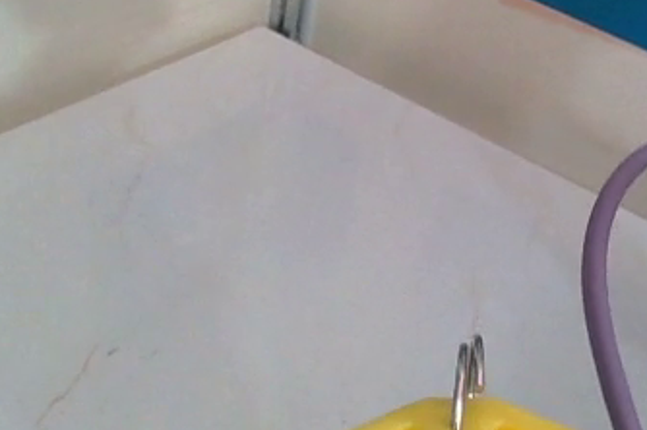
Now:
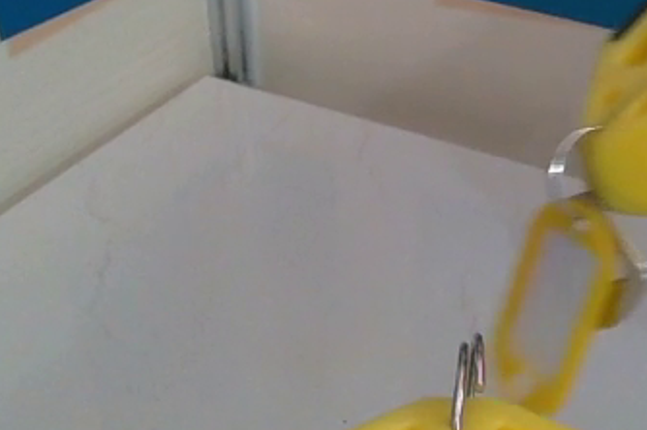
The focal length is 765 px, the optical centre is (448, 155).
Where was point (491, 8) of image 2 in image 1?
[551, 15]
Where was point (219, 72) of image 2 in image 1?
[274, 25]
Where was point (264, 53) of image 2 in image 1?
[320, 15]
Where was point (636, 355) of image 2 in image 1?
[630, 377]
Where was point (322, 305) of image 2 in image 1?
[335, 265]
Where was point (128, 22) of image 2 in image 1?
out of view
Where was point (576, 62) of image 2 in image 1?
[624, 85]
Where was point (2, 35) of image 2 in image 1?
out of view
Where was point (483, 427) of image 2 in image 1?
on the gripper
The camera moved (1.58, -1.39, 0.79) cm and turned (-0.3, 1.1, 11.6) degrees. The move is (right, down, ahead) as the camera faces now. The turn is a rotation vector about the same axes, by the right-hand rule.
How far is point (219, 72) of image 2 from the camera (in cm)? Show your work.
Same point in image 1: (274, 25)
Lens distortion: small
With the camera's turn undone = (274, 25) rotated by (0.3, -1.1, -11.6) degrees = (235, 60)
Shift in x = 235 − 219 = 16 px
Pixels from centre = 235 − 448 = -213 px
Depth = (focal length × move right − pixels from centre × move ahead) / shift = (765 × 1.58 − (-213) × 0.79) / 16 = (1208.7 − (-168.27)) / 16 = 1376.97 / 16 = 86.1 cm
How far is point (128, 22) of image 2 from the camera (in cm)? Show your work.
Same point in image 1: out of view, so can't triangulate
Depth by eye ≈ 72.3 cm
